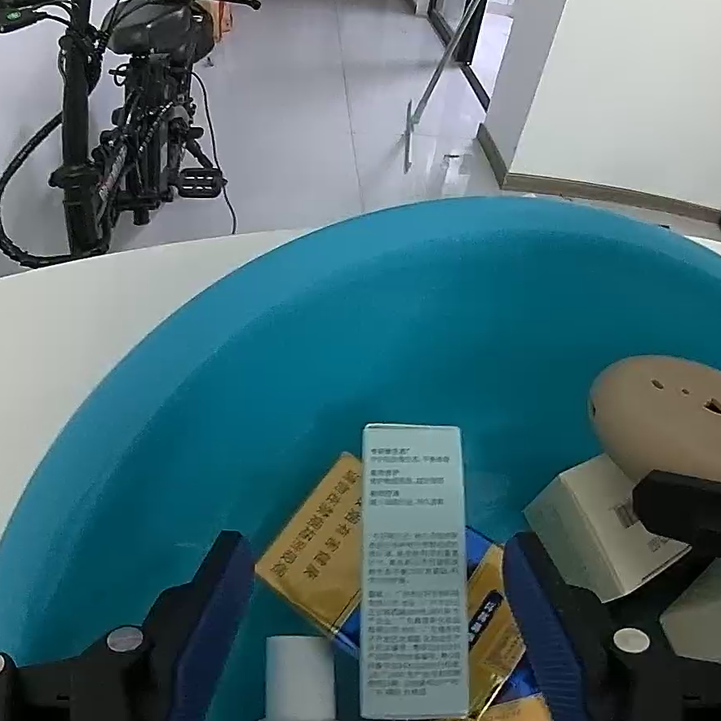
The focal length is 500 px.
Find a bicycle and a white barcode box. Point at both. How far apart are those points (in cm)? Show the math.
Bicycle: at (155, 19), depth ≈ 64.7 cm
White barcode box: at (413, 484), depth ≈ 13.3 cm
Difference across the image ≈ 85.3 cm
Depth difference = 64.7 − 13.3 = 51.4 cm
Straight-line distance = √(difference across the image² + depth difference²) = √(85.3² + 51.4²) = 99.6 cm
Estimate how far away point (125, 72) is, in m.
0.76
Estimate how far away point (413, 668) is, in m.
0.11
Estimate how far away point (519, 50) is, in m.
1.17
